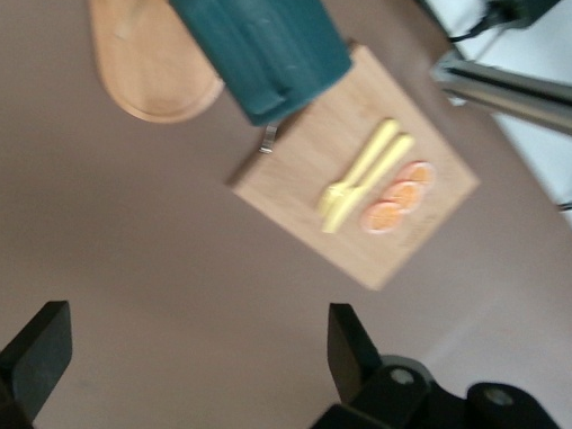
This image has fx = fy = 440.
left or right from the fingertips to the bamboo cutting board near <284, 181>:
Right.
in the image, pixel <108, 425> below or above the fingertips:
Below.
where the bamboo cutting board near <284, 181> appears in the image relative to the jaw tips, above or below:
Above.
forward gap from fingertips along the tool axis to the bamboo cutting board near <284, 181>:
405 mm.
